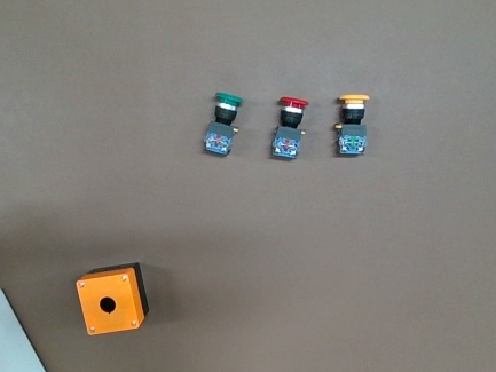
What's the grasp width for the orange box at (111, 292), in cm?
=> 8.5
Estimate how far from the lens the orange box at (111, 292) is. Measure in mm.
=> 593
